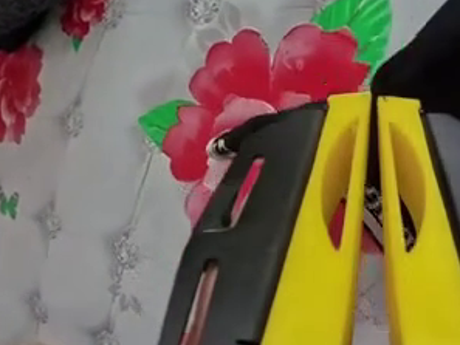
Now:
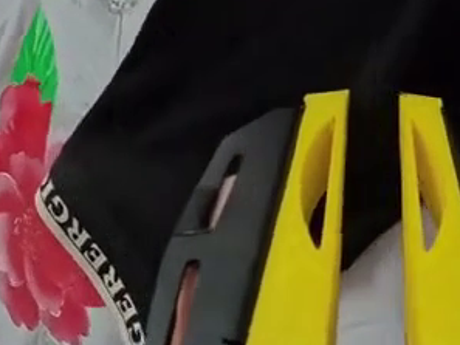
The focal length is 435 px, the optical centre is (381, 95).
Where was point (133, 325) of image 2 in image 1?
hidden
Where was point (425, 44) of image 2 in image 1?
out of view
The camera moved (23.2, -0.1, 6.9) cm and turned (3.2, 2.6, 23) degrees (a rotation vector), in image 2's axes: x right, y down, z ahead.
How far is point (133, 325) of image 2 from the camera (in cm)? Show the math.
Match in image 1: hidden, so can't triangulate
Estimated depth ≈ 22.9 cm
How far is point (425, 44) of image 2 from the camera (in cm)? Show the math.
Match in image 1: out of view, so can't triangulate
Estimated depth ≈ 21.4 cm
